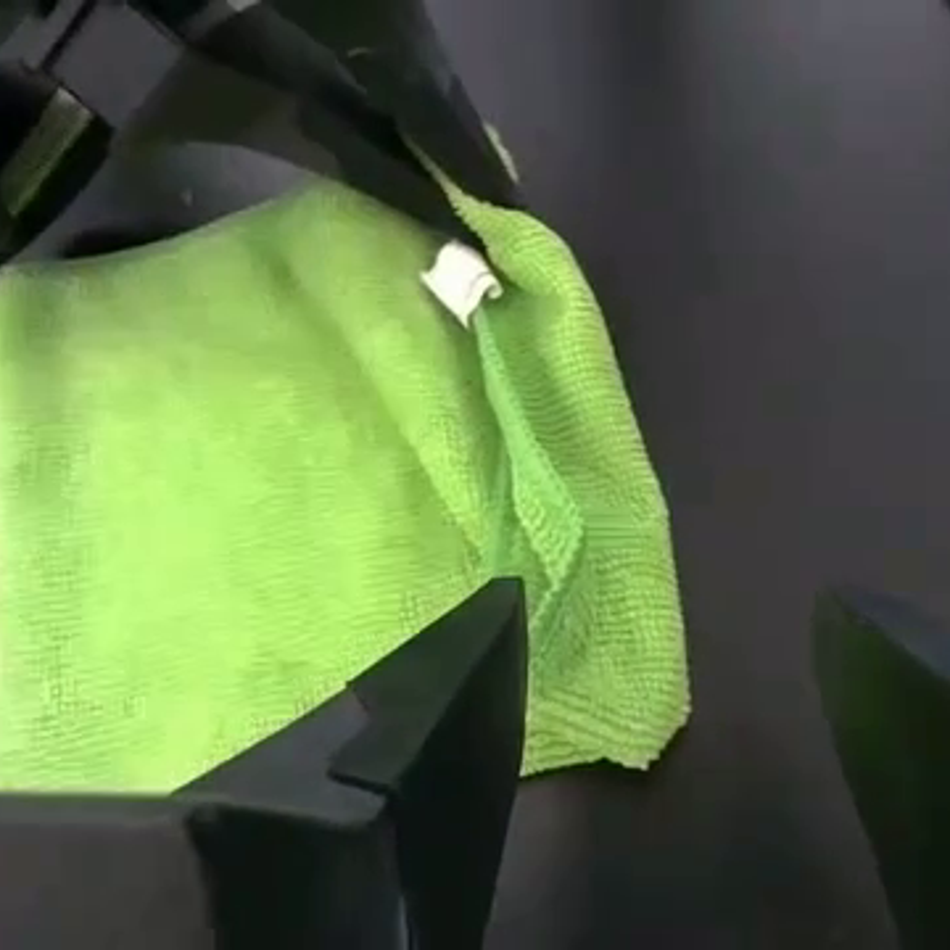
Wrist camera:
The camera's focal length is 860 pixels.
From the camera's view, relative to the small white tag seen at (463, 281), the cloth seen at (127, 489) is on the left.
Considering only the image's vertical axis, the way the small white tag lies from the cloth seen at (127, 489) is up.
